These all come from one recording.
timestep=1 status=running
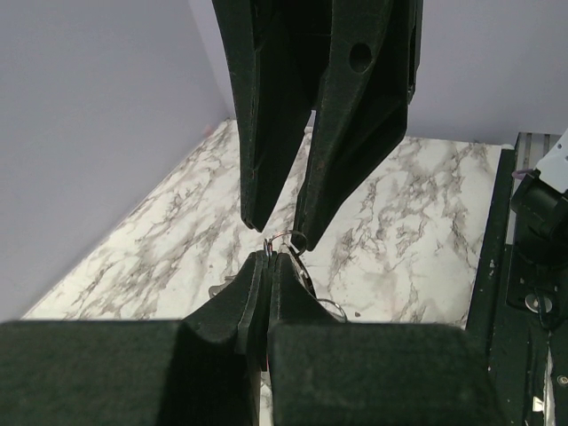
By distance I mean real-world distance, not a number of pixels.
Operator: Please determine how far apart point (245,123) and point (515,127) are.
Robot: 0.740 m.
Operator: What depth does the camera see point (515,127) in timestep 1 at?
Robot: 0.695 m.
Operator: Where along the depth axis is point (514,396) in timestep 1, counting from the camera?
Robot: 0.399 m.
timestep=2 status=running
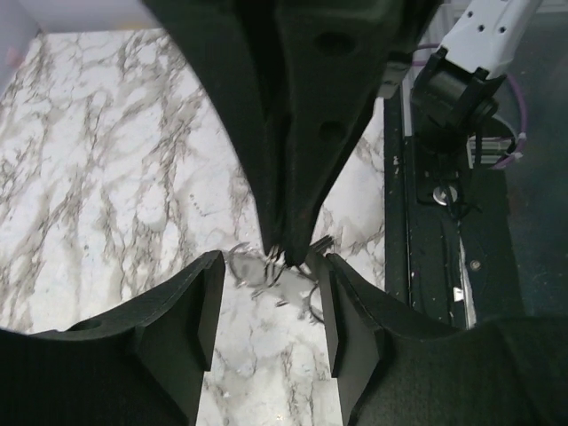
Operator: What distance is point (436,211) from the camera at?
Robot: 0.454 m.
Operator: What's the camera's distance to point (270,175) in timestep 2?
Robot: 0.120 m.
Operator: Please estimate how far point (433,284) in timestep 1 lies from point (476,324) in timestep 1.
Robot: 0.077 m.
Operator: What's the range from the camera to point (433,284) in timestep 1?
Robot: 0.516 m.
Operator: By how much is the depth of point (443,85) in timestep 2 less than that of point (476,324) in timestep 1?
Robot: 0.095 m.
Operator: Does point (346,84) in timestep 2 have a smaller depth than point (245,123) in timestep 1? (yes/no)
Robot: Yes.
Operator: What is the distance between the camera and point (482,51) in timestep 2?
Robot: 0.336 m.
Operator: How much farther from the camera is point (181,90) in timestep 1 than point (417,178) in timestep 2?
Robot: 0.393 m.
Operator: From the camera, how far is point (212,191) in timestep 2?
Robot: 0.510 m.
